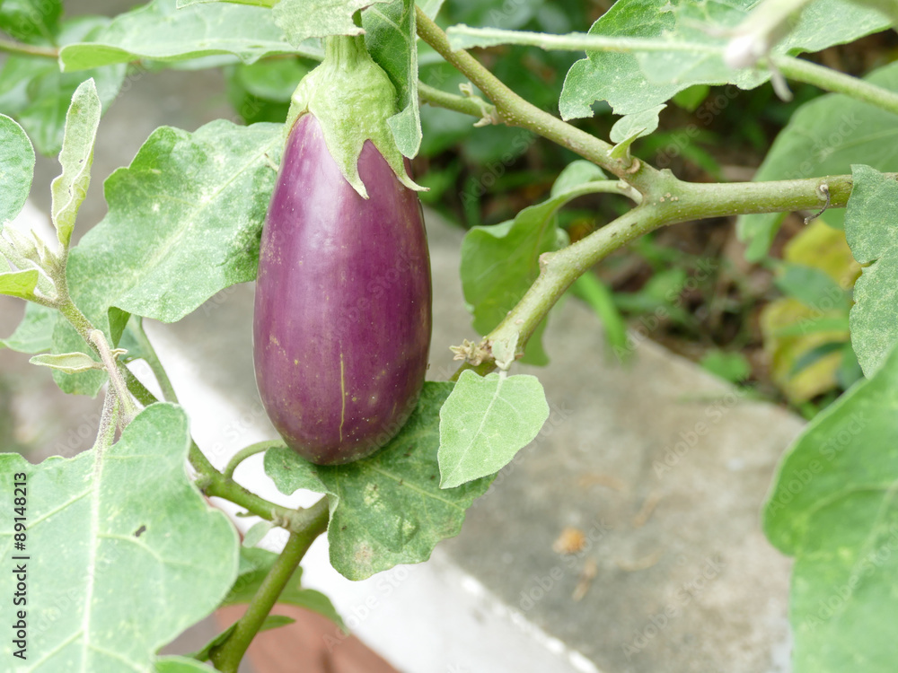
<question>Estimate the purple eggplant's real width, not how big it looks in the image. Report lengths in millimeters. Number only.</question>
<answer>53</answer>
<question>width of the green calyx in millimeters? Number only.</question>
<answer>34</answer>
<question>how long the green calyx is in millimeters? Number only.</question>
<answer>51</answer>
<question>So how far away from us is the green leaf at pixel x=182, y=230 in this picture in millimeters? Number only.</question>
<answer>431</answer>
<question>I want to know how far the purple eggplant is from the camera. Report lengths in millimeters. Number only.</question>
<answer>395</answer>
